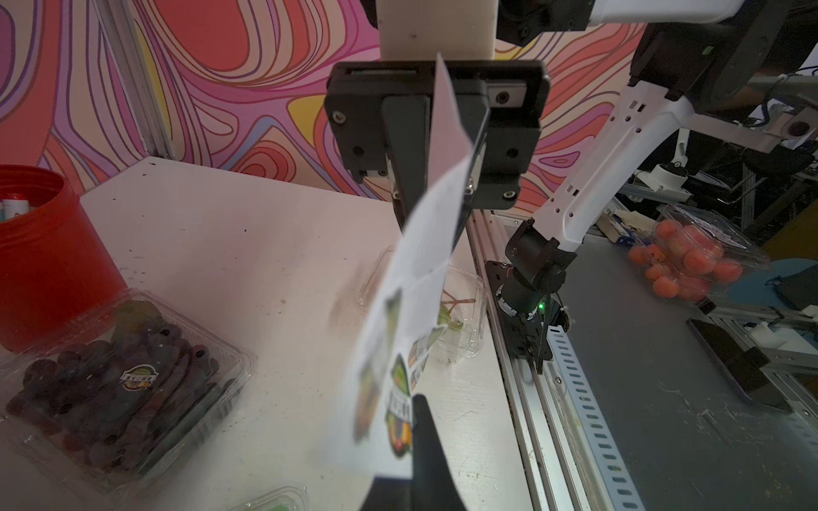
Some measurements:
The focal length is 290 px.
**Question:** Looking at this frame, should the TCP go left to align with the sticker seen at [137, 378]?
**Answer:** yes

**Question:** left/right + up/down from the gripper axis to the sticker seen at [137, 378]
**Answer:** 9.4 in to the left, 4.6 in down

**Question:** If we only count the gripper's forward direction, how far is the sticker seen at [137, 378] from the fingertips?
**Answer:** 4.4 in

